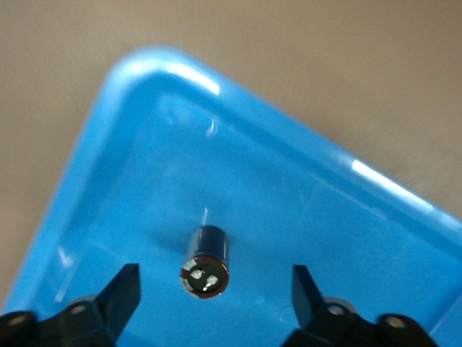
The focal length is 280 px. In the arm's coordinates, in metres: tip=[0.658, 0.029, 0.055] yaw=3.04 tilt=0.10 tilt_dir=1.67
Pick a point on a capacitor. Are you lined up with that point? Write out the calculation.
Capacitor: at (204, 276)
Going straight down, the gripper lands at: (216, 277)
Error right in the picture: about -0.007 m
Error up in the picture: about 0.000 m
Picture right, in the arm's axes = (cos(yaw), sin(yaw)) = (cos(3.04), sin(3.04)) = (-0.995, 0.101)
Picture up, in the arm's axes = (-sin(yaw), cos(yaw)) = (-0.101, -0.995)
Move = error right * picture right + error up * picture up = -0.007 * (-0.995, 0.101) + 0.000 * (-0.101, -0.995) = (0.007, -0.001) m
New position = tip + move = (0.658, 0.029) + (0.007, -0.001) = (0.665, 0.028) m
Distance to move = sqrt(0.007^2 + (-0.001)^2) = 0.007 m
Lined up (within 0.02 m)? 0.007 < 0.02, so yes
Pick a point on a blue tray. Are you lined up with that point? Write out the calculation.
Blue tray: at (180, 152)
Going straight down, the gripper lands at: (216, 277)
Error right in the picture: about -0.024 m
Error up in the picture: about 0.072 m
Picture right, in the arm's axes = (cos(yaw), sin(yaw)) = (cos(3.04), sin(3.04)) = (-0.995, 0.101)
Picture up, in the arm's axes = (-sin(yaw), cos(yaw)) = (-0.101, -0.995)
Move = error right * picture right + error up * picture up = -0.024 * (-0.995, 0.101) + 0.072 * (-0.101, -0.995) = (0.017, -0.074) m
New position = tip + move = (0.658, 0.029) + (0.017, -0.074) = (0.675, -0.045) m
Distance to move = sqrt(0.017^2 + (-0.074)^2) = 0.076 m
Lined up (within 0.02 m)? 0.076 >= 0.02, so no
